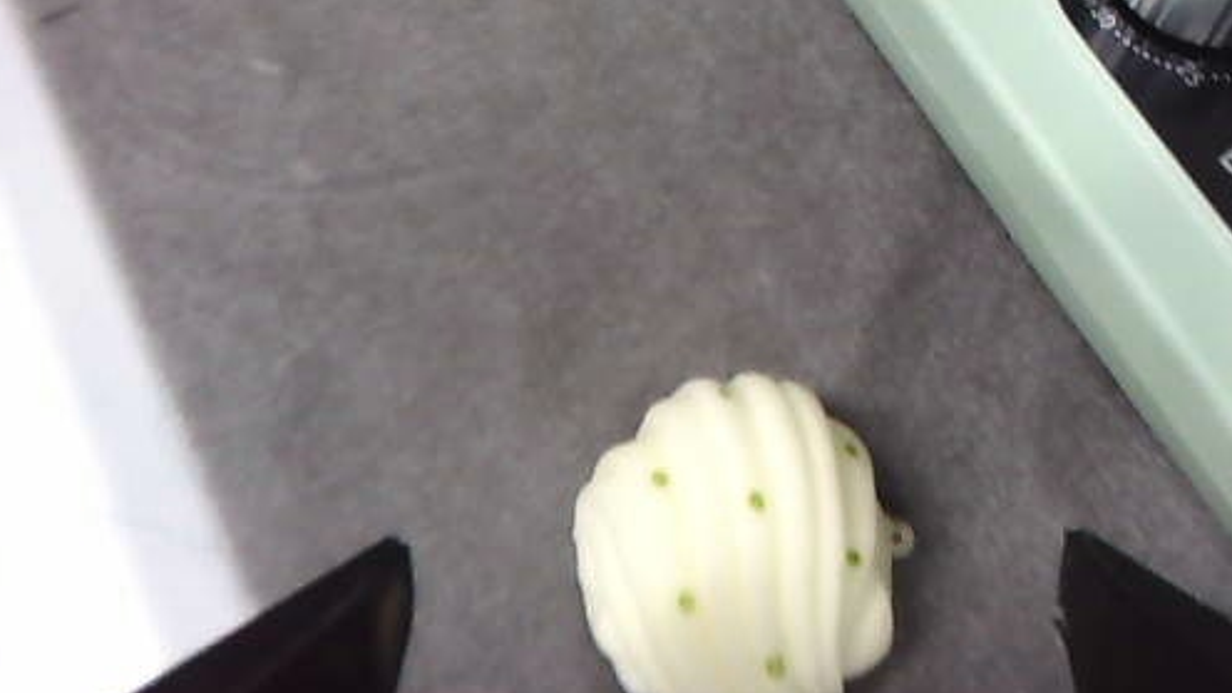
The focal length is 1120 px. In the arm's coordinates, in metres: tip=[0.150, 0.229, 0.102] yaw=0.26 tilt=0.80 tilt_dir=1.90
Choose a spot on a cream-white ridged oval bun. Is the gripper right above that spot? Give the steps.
Cream-white ridged oval bun: pixel (738, 555)
Where the gripper would land: (758, 629)
Offset right in the image ~ -0.003 m
Offset up in the image ~ 0.010 m
Image right, in the arm's axes = (cos(yaw), sin(yaw)) = (cos(0.26), sin(0.26)) = (0.966, 0.257)
Image up, in the arm's axes = (-sin(yaw), cos(yaw)) = (-0.257, 0.966)
Move = offset right * image right + offset up * image up = -0.003 * (0.966, 0.257) + 0.010 * (-0.257, 0.966) = (-0.005, 0.009) m
Target = tip + move = (0.150, 0.229) + (-0.005, 0.009) = (0.145, 0.238) m
Distance to move = sqrt((-0.005)**2 + 0.009**2) = 0.010 m
Lined up (within 0.02 m)? 0.010 < 0.02, so yes
